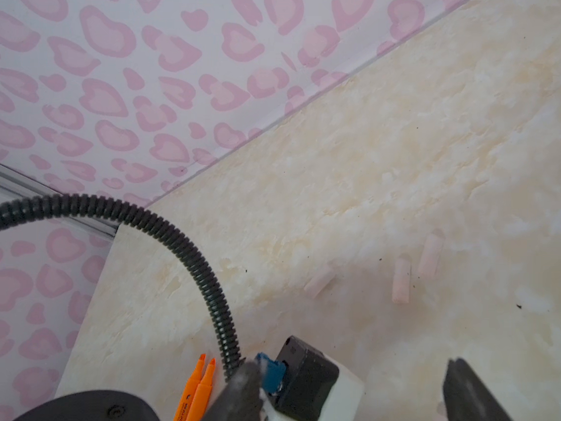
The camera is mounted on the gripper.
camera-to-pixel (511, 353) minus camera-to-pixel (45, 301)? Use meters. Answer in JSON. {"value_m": -0.566}
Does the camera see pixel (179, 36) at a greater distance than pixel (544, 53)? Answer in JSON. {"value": true}
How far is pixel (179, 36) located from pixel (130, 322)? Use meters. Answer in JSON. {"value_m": 0.431}
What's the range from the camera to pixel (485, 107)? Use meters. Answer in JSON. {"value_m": 0.313}
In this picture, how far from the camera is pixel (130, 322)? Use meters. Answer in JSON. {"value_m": 0.609}
